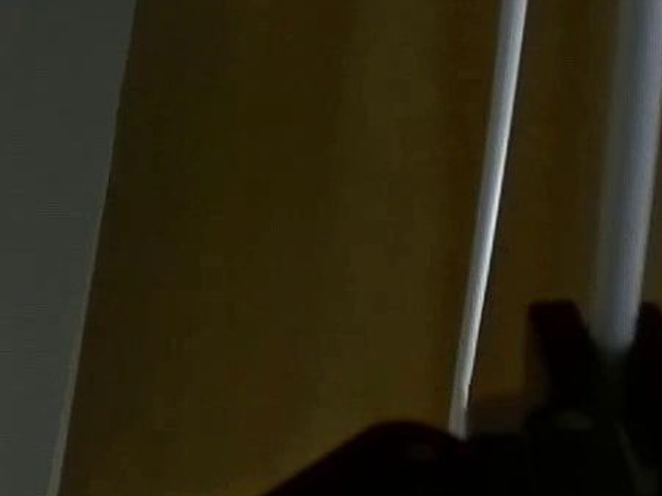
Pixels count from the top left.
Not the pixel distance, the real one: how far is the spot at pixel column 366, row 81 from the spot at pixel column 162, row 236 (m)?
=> 0.252 metres.
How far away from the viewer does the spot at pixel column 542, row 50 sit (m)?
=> 1.003 metres.
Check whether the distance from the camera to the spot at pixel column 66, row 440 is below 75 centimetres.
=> No.
